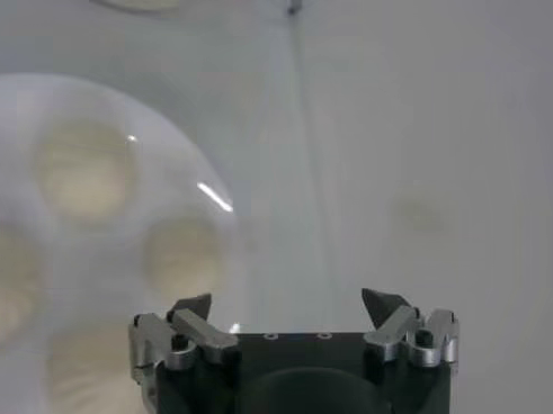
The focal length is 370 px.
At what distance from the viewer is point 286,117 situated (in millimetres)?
555

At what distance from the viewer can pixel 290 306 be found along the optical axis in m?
0.480

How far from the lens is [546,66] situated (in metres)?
0.397

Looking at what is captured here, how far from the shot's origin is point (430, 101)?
0.473 metres

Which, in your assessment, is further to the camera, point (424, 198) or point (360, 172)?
point (360, 172)

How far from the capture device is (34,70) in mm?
305

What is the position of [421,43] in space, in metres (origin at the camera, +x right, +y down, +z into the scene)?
(0.187, -0.211, 0.481)

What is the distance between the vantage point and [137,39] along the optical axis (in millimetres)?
387

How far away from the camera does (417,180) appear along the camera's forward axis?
0.483 m

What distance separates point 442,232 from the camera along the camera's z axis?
0.462 metres

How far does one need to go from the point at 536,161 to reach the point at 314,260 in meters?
0.292

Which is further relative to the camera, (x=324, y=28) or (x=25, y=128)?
(x=324, y=28)

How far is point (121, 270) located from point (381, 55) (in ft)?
1.419

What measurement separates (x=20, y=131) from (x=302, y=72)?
43.1 centimetres

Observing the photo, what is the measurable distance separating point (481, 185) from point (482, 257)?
84 mm

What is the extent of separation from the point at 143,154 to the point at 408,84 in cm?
34.9

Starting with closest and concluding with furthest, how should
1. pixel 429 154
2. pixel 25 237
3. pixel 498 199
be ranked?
pixel 25 237 < pixel 498 199 < pixel 429 154

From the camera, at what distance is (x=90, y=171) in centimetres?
31.5

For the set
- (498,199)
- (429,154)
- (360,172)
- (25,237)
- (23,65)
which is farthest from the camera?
(360,172)

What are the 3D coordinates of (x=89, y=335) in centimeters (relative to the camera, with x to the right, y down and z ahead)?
(-15.0, 10.3, 29.1)

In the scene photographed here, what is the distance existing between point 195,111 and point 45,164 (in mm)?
180

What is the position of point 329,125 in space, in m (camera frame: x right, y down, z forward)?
(0.080, -0.124, 0.569)

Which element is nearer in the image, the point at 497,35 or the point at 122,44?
the point at 122,44
